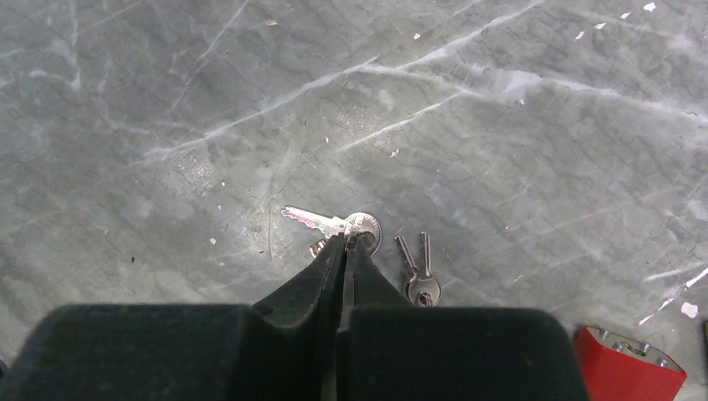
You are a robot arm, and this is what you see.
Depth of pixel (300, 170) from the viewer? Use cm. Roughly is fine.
16 centimeters
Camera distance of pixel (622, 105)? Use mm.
150 millimeters
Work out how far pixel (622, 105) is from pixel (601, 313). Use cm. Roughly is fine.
9 centimeters
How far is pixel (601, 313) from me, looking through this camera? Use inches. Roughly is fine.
6 inches
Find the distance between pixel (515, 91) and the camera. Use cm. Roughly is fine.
15 centimeters
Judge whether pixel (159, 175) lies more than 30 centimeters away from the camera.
no
